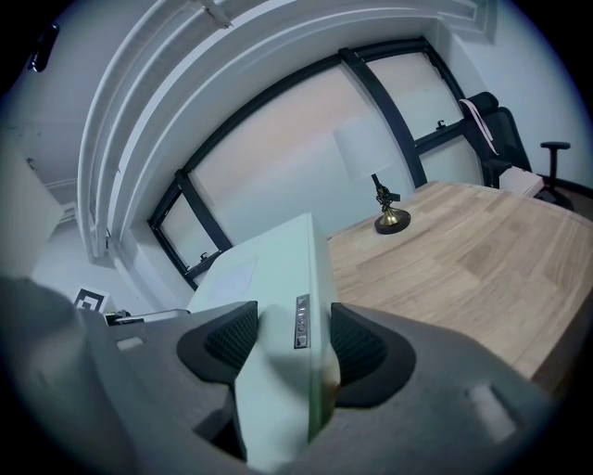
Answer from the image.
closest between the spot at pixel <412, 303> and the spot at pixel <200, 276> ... The spot at pixel <412, 303>.
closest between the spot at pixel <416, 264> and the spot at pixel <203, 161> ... The spot at pixel <416, 264>.
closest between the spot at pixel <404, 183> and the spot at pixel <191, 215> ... The spot at pixel <404, 183>.
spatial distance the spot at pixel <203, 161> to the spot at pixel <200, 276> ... 128cm.
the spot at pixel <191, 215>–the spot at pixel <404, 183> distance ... 185cm.
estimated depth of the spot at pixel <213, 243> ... 127cm.
